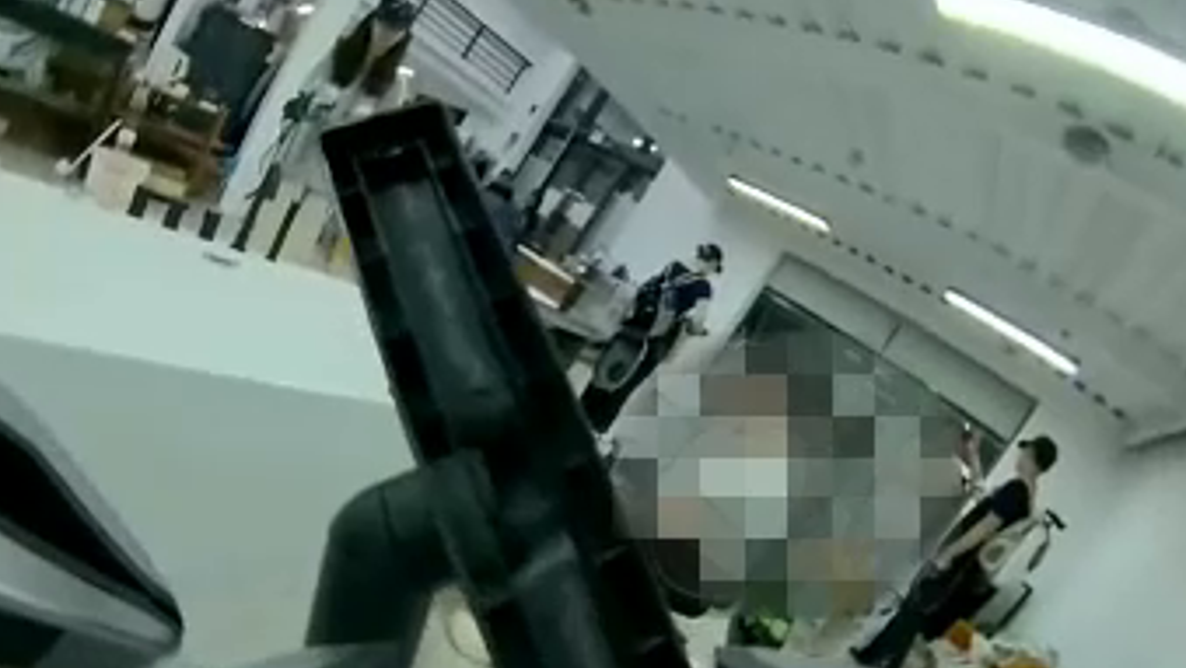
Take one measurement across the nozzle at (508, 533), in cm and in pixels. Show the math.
Physical size ≈ 4.7 cm
Opposite edges: (450, 559), (610, 489)
Size in the image = √((610 − 450)² + (559 − 489)²) = 175 px
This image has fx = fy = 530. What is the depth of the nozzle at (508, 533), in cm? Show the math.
Distance from the camera = focal length × physical size / size in the image = 530 × 4.7 / 175 = 14.2 cm
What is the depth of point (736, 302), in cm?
500.2
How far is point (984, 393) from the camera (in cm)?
426.2
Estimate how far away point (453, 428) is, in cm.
14.5
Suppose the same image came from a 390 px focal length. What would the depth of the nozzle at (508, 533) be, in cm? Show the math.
Distance from the camera = focal length × physical size / size in the image = 390 × 4.7 / 175 = 10.5 cm
